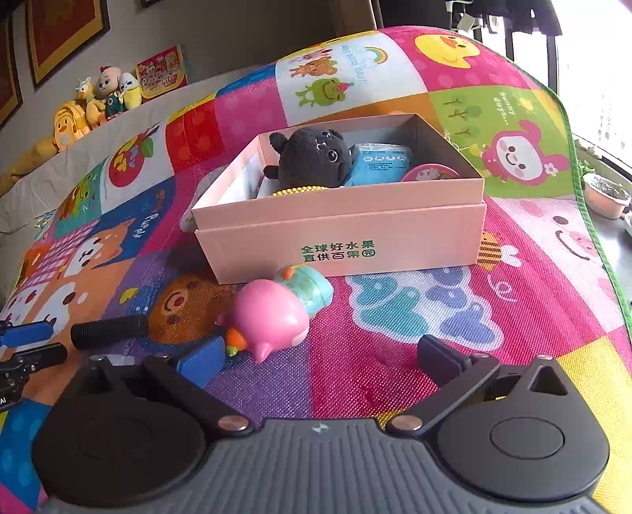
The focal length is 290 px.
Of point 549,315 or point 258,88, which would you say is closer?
point 549,315

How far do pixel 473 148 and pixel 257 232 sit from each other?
307 mm

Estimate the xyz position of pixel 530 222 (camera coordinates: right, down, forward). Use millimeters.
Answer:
(210, -42, 237)

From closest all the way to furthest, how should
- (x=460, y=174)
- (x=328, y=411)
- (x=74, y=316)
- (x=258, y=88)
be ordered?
(x=328, y=411) → (x=460, y=174) → (x=74, y=316) → (x=258, y=88)

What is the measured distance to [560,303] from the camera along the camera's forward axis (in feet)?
0.51

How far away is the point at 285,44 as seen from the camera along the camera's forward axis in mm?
929

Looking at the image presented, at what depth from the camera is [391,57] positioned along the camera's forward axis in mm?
352

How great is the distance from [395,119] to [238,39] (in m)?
1.05

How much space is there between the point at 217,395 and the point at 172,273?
0.15m

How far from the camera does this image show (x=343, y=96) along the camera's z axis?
13.97 inches

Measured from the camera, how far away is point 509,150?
0.31 meters

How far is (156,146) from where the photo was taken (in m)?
0.41

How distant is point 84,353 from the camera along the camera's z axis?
0.18 metres

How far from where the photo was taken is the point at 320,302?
0.580 ft

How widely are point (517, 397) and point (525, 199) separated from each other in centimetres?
31.0

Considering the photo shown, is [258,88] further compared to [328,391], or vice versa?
[258,88]

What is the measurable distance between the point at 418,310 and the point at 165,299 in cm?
19.9

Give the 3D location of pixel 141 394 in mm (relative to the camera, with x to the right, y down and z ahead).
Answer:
(-58, 42, 77)

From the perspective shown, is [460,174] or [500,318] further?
[460,174]

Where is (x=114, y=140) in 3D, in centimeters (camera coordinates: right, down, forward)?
(-87.5, -53.0, 94.9)

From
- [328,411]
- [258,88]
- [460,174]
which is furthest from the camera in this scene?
[258,88]

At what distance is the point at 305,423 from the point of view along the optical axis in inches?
2.22

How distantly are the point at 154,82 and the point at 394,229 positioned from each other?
138.1 cm
